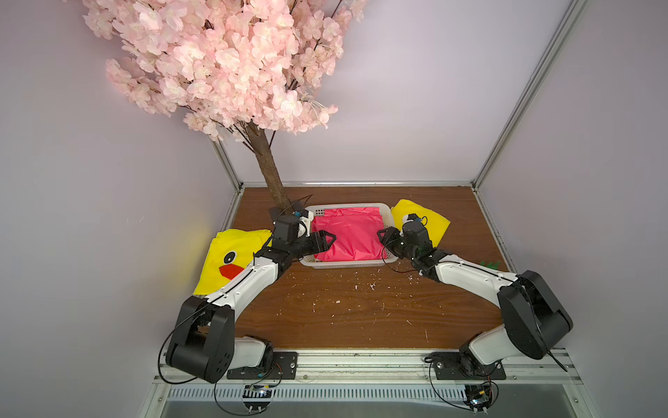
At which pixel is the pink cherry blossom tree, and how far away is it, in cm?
(261, 75), 51.2 cm
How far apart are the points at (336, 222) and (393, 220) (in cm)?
22.0
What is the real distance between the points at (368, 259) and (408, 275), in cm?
18.2
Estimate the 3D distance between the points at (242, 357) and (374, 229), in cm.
58.9
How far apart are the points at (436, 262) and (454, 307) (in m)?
0.334
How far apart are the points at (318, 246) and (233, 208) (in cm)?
64.0
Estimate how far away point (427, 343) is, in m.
0.795
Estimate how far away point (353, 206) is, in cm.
101.5
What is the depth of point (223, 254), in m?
0.972
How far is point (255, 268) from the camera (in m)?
0.573
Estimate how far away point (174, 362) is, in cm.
42.9
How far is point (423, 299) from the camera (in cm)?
88.0
